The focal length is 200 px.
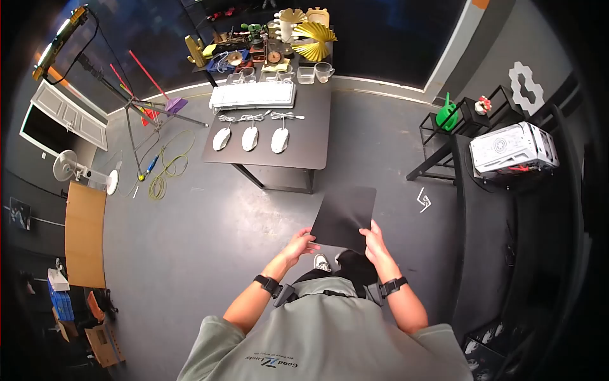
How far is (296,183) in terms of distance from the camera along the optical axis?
58.95 inches

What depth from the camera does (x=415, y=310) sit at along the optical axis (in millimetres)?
340

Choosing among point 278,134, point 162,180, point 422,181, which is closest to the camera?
point 278,134

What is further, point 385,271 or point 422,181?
point 422,181

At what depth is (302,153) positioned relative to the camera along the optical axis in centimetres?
82.0

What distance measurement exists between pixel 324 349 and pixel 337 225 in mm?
399

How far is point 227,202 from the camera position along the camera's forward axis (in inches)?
59.07

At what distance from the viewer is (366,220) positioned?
560 millimetres

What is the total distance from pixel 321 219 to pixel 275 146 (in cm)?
38.7

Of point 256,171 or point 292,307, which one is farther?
point 256,171

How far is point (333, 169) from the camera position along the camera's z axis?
1.593 meters

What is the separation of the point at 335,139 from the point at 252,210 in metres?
0.925

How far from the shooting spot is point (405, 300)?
36.7 cm

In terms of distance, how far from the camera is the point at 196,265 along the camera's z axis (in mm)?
1436

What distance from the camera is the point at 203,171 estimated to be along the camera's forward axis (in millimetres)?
1614

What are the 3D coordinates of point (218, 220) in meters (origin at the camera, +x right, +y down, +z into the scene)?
(-0.664, 0.252, 1.479)

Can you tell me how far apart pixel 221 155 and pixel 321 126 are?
19.16 inches

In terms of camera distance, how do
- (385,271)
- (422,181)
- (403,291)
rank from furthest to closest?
(422,181), (385,271), (403,291)

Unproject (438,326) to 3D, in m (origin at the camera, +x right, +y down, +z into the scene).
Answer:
(0.293, 0.292, 0.253)

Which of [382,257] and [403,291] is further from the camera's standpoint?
[382,257]

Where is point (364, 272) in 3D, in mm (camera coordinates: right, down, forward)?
(211, 274, 571)

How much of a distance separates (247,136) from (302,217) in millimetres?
850

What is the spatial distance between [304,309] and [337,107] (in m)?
1.717
